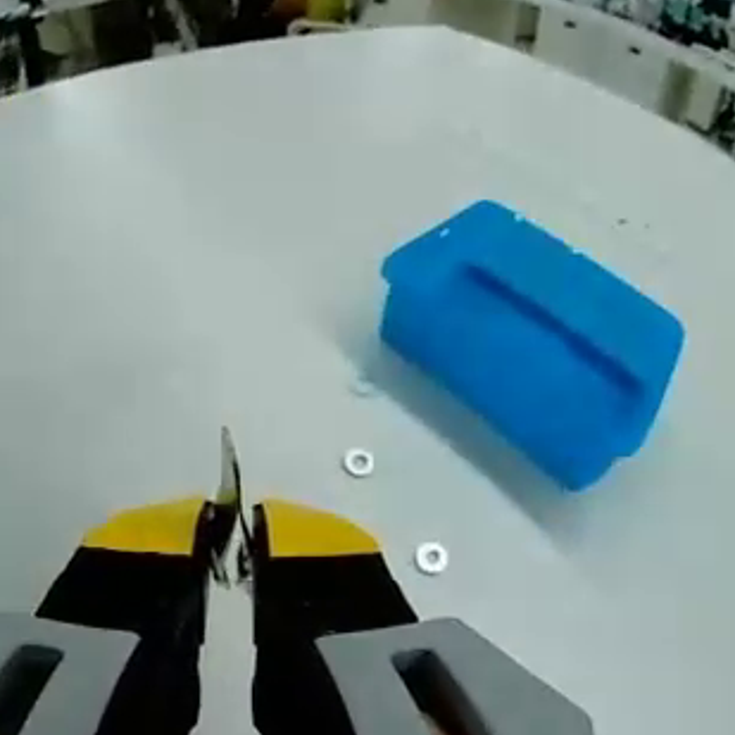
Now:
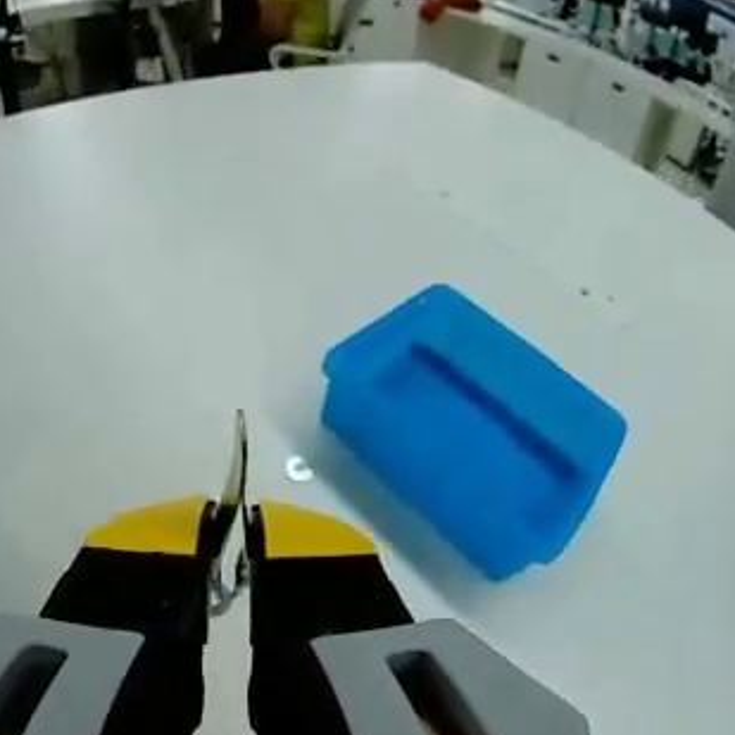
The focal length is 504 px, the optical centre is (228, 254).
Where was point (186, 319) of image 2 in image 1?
[233, 250]
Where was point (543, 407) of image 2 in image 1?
[598, 318]
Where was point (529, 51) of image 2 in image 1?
[545, 18]
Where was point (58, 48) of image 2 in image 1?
[76, 37]
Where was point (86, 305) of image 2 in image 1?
[130, 242]
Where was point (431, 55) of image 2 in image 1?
[449, 21]
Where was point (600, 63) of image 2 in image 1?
[616, 28]
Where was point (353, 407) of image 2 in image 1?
[413, 317]
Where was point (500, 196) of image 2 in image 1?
[530, 138]
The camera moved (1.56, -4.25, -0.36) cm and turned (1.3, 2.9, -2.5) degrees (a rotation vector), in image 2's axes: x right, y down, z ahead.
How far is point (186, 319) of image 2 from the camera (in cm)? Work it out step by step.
Same point in image 1: (233, 250)
Lens distortion: small
With the camera's turn undone = (233, 250) rotated by (-1.3, -2.9, 2.5) degrees = (207, 261)
Parallax in y = 261 − 319 = -58 px
Pixels from centre = 261 − 254 = 7 px
Depth = (focal length × move down − pixels from centre × move ahead) / parallax = (504 × (-4.25) − 7 × (-0.36)) / (-58) = (-2142 − (-2.52)) / (-58) = -2139.48 / (-58) = 36.9 cm
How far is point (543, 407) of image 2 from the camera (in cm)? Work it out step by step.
Same point in image 1: (598, 318)
Lens distortion: too large to triangulate
Depth ≈ 26.7 cm
